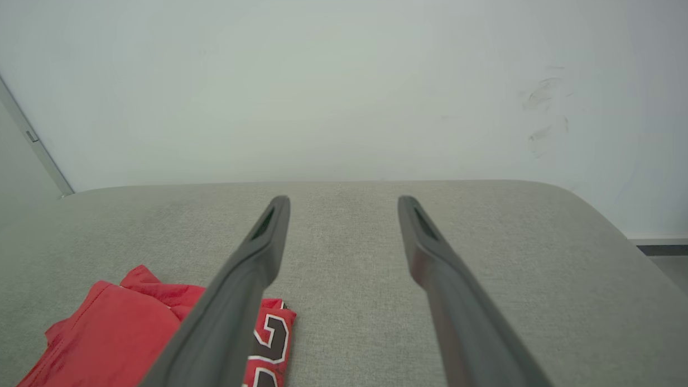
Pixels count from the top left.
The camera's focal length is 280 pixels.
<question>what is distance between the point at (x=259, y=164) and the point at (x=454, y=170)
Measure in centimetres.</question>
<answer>51</answer>
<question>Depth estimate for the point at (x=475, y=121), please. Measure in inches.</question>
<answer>24</answer>
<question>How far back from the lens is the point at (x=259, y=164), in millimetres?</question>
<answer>729</answer>
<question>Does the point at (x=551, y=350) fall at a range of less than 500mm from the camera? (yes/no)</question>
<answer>Yes.</answer>
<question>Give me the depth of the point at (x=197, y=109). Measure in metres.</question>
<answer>0.67</answer>
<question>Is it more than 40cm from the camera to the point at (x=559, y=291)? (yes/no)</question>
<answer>No.</answer>
